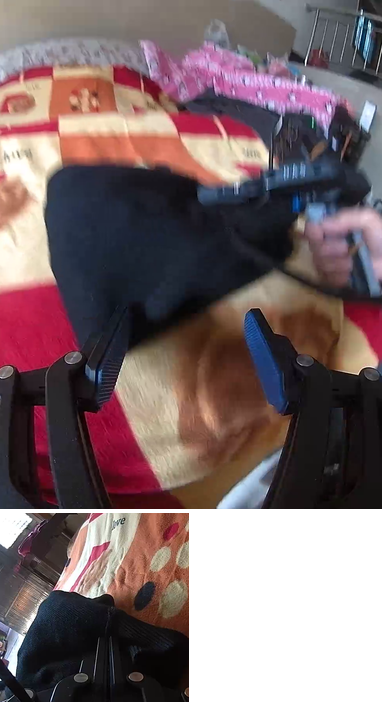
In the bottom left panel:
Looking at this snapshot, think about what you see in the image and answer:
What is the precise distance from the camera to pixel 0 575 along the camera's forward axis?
2245mm

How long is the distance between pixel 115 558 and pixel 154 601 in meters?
0.160

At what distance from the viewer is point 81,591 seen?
0.342 metres

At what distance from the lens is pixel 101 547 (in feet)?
1.265

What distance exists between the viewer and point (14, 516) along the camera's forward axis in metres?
2.212

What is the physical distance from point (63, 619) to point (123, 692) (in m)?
0.115

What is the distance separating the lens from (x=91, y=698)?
0.075 metres

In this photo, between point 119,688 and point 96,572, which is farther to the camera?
point 96,572

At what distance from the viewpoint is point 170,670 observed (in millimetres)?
103

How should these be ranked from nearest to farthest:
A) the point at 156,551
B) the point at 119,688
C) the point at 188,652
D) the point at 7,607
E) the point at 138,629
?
1. the point at 119,688
2. the point at 188,652
3. the point at 138,629
4. the point at 156,551
5. the point at 7,607

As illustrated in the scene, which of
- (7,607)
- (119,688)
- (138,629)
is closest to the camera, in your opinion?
(119,688)

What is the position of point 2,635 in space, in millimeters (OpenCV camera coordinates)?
(-2553, 806, 4378)

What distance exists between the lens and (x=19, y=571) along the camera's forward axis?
236.1cm

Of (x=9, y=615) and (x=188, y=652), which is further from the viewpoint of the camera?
(x=9, y=615)

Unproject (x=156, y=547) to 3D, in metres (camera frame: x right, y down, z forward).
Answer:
(0.078, -0.076, 0.206)

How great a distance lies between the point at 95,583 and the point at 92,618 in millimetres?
160

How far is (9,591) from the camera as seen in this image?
233.9cm

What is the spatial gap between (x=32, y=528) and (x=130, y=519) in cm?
250.3

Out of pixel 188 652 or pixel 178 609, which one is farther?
pixel 178 609

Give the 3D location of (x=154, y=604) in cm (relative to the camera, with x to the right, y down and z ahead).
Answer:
(5.6, -0.3, 15.8)

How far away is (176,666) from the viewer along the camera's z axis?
0.333 ft

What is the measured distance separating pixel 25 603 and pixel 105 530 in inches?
91.87
